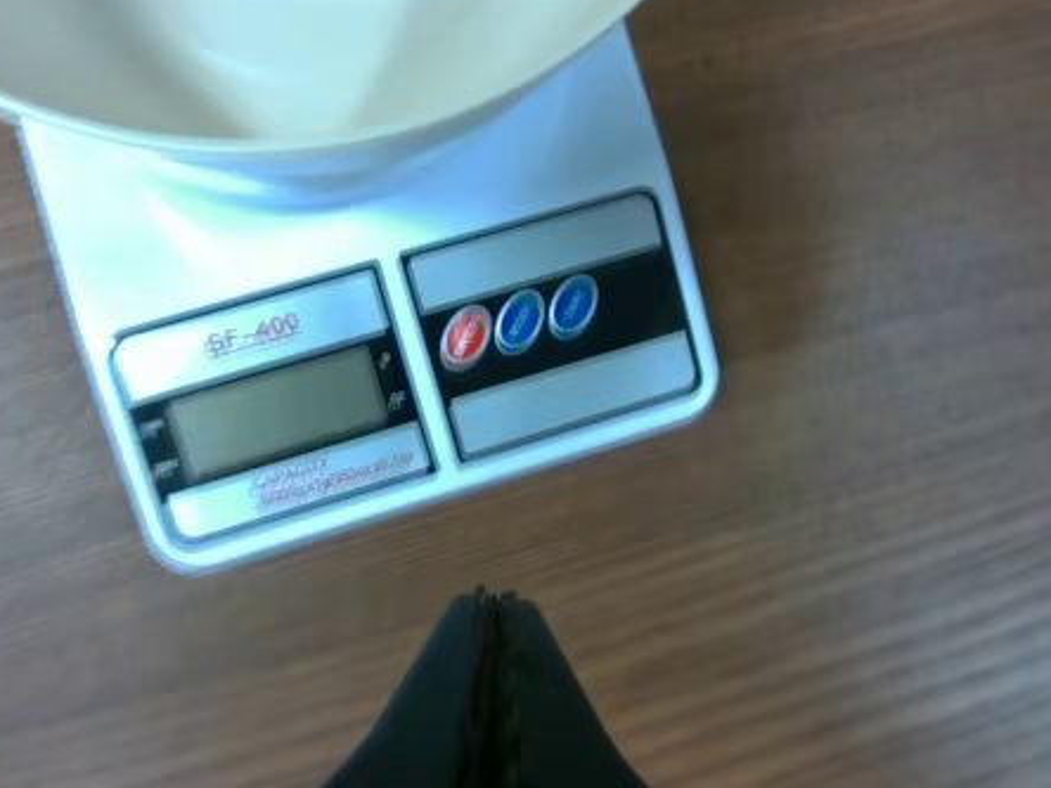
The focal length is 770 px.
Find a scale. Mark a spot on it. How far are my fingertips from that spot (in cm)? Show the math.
Where the fingertips would meet: at (496, 636), depth ≈ 9.5 cm
Scale: at (372, 351), depth ≈ 19.1 cm
Forward = object depth - fingertip depth = 19.1 - 9.5 = 9.6 cm
Right of the fingertips ≈ -3.2 cm
Down from the fingertips ≈ -3.7 cm
Distance = sqrt(forward^2 + right^2 + down^2) = sqrt(9.6^2 + (-3.2)^2 + (-3.7)^2) = 10.8 cm
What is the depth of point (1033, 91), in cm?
23.4
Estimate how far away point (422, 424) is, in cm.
19.5
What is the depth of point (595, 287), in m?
0.197
